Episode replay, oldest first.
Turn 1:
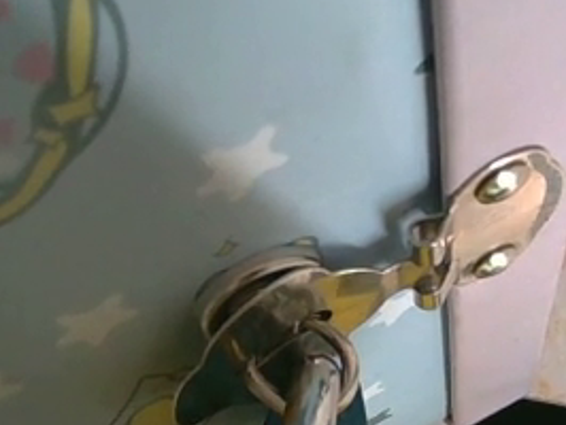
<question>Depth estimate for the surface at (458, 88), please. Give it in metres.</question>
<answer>0.069 m</answer>
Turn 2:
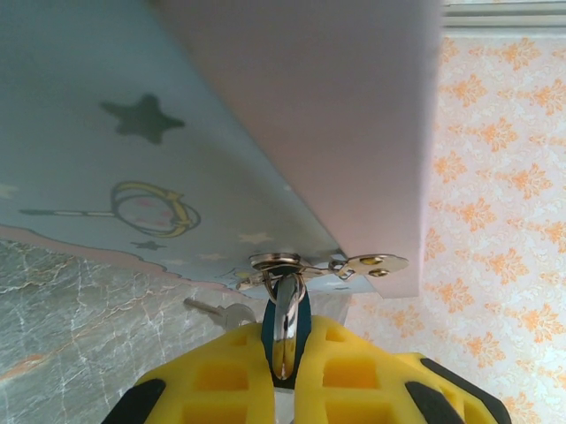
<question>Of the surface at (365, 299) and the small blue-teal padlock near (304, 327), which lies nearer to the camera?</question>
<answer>the small blue-teal padlock near (304, 327)</answer>
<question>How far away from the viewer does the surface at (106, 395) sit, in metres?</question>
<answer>0.163 m</answer>
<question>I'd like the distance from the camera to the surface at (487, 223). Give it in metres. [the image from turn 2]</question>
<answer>0.578 m</answer>
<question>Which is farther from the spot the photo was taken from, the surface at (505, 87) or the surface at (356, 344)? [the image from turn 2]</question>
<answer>the surface at (505, 87)</answer>
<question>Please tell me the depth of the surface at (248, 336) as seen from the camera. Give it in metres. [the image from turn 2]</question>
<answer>0.082 m</answer>
